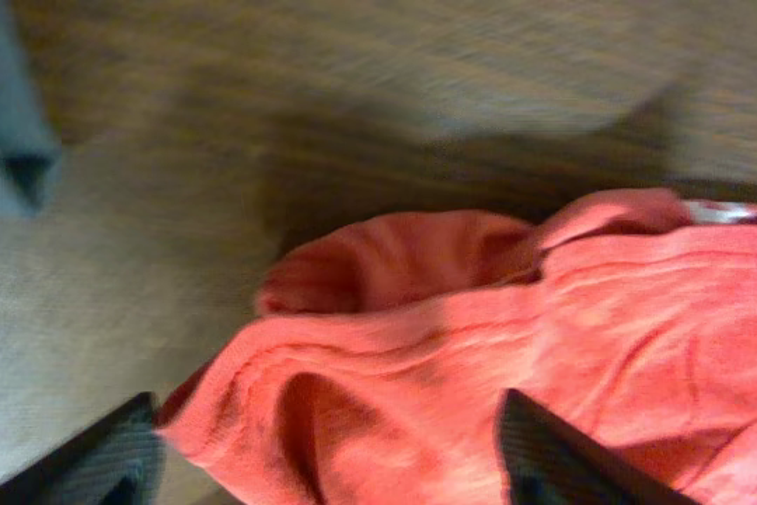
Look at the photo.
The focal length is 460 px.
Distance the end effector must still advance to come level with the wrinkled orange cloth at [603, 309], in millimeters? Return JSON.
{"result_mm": 42}
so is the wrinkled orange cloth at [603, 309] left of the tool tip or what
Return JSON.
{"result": false}
